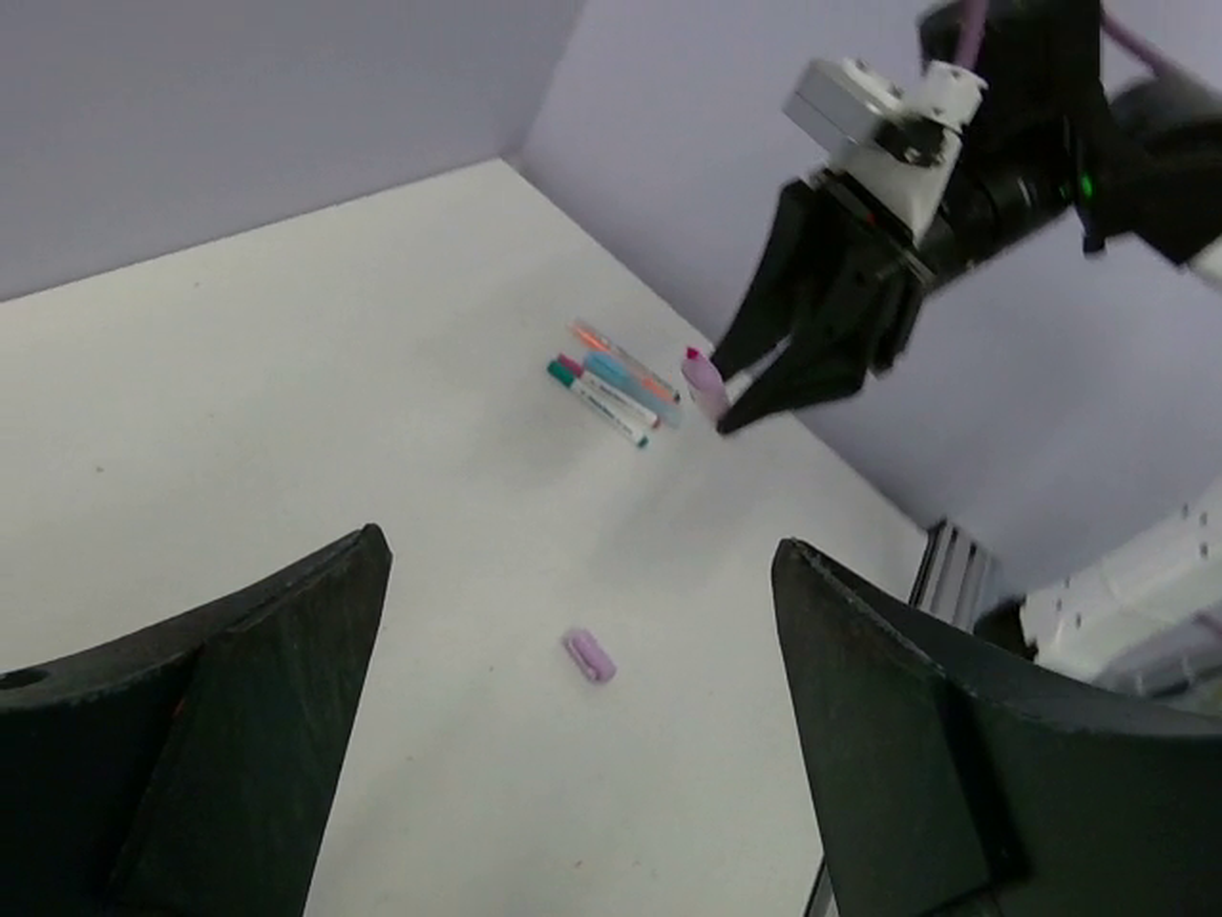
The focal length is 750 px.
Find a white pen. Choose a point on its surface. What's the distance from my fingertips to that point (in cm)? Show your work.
Where the fingertips would meet: pixel (578, 552), depth ≈ 14.9 cm
White pen: pixel (631, 428), depth ≈ 73.7 cm
Forward = object depth − fingertip depth = 73.7 − 14.9 = 58.8 cm
Right of the fingertips ≈ 2.8 cm
Down from the fingertips ≈ -5.2 cm
Straight-line distance = √(forward² + right² + down²) = √(58.8² + 2.8² + (-5.2)²) = 59.1 cm
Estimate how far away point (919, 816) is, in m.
0.080
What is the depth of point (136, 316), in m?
0.552
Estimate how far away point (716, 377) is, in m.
0.381
